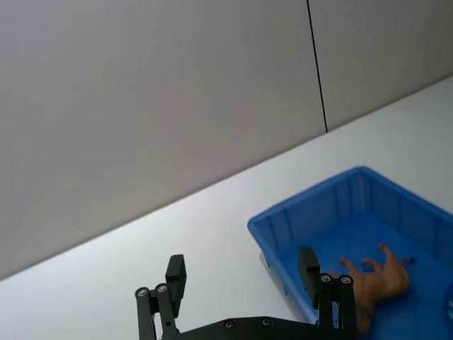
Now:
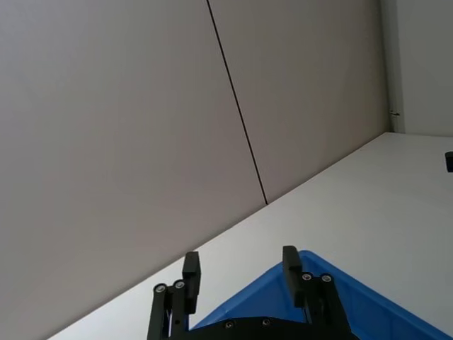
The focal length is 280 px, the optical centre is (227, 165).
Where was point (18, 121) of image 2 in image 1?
[113, 31]
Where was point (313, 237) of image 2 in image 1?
[371, 163]
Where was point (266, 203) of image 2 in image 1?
[326, 131]
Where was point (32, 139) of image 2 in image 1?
[124, 49]
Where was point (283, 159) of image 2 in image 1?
[350, 87]
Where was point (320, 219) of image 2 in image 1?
[380, 148]
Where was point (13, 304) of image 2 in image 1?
[110, 188]
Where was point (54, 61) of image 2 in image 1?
out of view
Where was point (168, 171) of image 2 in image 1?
[237, 89]
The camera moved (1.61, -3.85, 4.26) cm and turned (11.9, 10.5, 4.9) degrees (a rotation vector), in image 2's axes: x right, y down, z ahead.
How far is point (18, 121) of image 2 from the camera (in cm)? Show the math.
Match in image 1: (113, 31)
Lens distortion: small
Corrected for the turn = (113, 31) rotated by (-11.9, -10.5, -4.9) degrees = (50, 100)
Shift in x = 50 − 18 = 32 px
Pixels from centre = 50 − 227 = -177 px
Depth = (focal length × move right − pixels from centre × move ahead) / shift = (280 × 1.61 − (-177) × 4.26) / 32 = (450.8 − (-754.02)) / 32 = 1204.82 / 32 = 37.7 cm
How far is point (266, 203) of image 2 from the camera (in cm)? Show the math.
Match in image 1: (326, 131)
Lens distortion: small
Corrected for the turn = (326, 131) rotated by (-11.9, -10.5, -4.9) degrees = (270, 184)
Shift in y = 184 − 203 = -19 px
Pixels from centre = 184 − 165 = 19 px
Depth = (focal length × move down − pixels from centre × move ahead) / shift = (280 × (-3.85) − 19 × 4.26) / (-19) = (-1078 − 80.94) / (-19) = -1158.94 / (-19) = 61.0 cm
